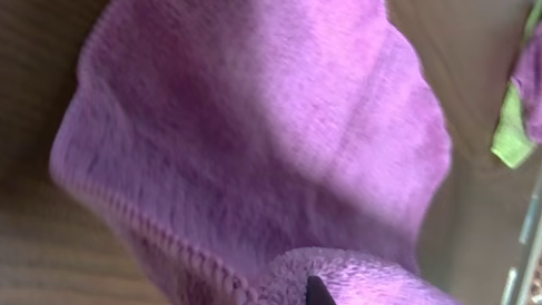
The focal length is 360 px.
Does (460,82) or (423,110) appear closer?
(423,110)

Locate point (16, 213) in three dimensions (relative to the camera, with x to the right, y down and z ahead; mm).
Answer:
(-79, 19, 116)

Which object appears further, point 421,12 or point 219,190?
point 421,12

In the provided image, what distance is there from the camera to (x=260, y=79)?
16.8 centimetres

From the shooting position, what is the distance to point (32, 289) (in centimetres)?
12.2

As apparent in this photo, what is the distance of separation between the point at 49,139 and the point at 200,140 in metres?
0.054

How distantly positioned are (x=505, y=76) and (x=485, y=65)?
0.089 metres

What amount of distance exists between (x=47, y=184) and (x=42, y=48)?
42 millimetres

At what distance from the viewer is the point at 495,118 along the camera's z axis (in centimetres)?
45.3

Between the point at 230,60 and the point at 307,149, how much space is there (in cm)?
6.7

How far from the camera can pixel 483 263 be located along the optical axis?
1.814 ft

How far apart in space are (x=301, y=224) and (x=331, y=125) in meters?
0.059

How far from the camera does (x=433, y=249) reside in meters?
0.377

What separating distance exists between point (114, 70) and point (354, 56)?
13.8 centimetres

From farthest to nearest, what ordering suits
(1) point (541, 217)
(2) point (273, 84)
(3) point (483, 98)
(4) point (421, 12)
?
(1) point (541, 217) > (3) point (483, 98) > (4) point (421, 12) > (2) point (273, 84)

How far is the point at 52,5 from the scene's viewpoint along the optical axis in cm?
11.4

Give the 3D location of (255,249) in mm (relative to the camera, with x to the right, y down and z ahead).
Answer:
(-7, 48, 176)

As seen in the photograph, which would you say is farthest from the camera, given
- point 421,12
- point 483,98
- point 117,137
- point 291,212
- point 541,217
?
point 541,217

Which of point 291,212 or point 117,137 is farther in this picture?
point 291,212

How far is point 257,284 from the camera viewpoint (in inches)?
3.33

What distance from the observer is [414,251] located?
329 millimetres

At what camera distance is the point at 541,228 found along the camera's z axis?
97.3 centimetres

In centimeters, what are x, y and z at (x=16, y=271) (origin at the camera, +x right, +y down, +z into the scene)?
(-8.2, 3.8, 11.8)
